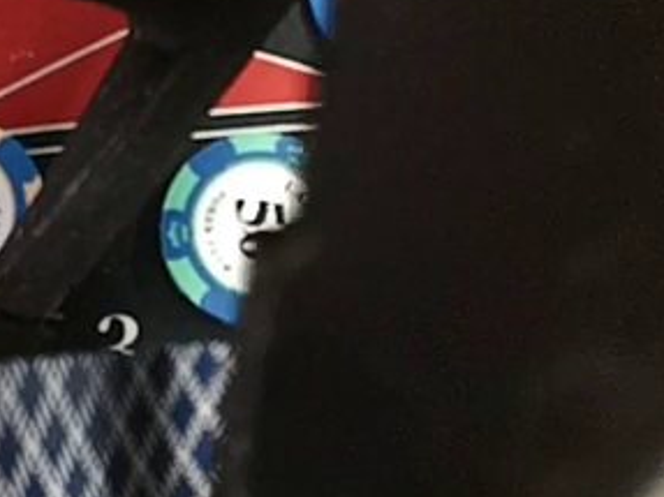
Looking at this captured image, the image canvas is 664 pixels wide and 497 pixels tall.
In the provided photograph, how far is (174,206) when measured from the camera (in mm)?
150

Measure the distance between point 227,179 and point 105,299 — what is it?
0.115ft

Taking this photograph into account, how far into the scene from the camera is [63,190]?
10.8cm

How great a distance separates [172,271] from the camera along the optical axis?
14.8 centimetres

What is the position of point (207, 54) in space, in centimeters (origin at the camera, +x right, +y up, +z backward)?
(-1.8, 2.9, -11.3)

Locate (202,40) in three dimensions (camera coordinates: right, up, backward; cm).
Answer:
(-1.9, 3.1, -11.1)

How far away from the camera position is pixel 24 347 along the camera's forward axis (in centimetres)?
10.8

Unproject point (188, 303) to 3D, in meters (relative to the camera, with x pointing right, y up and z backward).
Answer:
(-0.029, -0.011, -0.156)

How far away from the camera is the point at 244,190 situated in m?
0.154

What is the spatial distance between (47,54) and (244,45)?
0.067m

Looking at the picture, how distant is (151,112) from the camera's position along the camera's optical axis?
0.361 feet

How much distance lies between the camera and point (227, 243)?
15.1cm

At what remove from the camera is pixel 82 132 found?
4.39 inches

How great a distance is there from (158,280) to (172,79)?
0.186ft

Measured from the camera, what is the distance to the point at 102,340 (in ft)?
0.497
